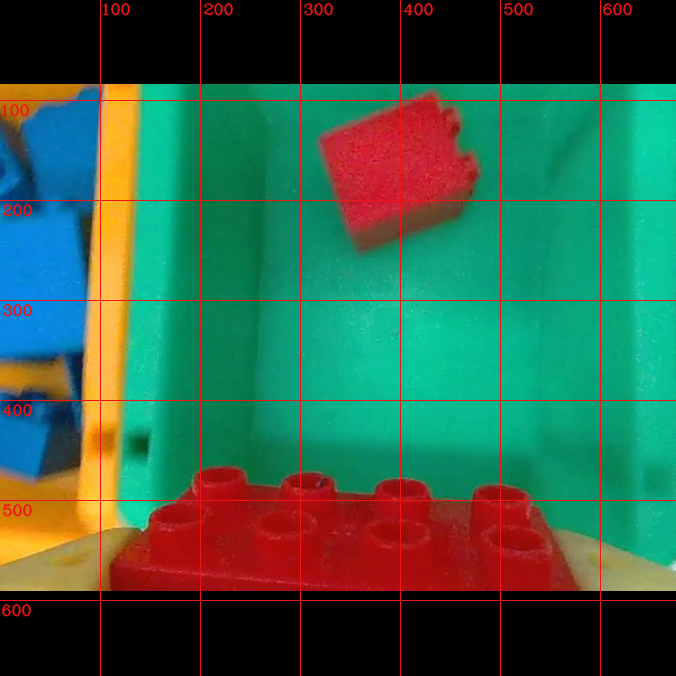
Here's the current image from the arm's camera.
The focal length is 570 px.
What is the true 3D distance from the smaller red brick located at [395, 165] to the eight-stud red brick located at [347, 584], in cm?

The 3D distance between the smaller red brick located at [395, 165] and the eight-stud red brick located at [347, 584] comes to 13.1 centimetres.

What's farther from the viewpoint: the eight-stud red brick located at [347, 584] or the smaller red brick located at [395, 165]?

Seen from the camera, of the eight-stud red brick located at [347, 584] and the smaller red brick located at [395, 165] the further one is the smaller red brick.

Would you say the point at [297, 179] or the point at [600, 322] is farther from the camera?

Comparing the point at [600, 322] and the point at [297, 179], the more distant object is the point at [297, 179].

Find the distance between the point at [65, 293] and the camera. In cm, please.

The point at [65, 293] sits 15.5 centimetres from the camera.

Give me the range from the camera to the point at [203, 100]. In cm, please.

In camera coordinates, the point at [203, 100] has a depth of 14.7 centimetres.

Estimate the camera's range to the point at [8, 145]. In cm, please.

The camera sees the point at [8, 145] at a depth of 18.3 centimetres.

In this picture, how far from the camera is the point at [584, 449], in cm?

The point at [584, 449] is at a depth of 14.3 centimetres.

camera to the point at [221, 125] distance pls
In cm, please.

The point at [221, 125] appears at a camera distance of 16.0 centimetres.

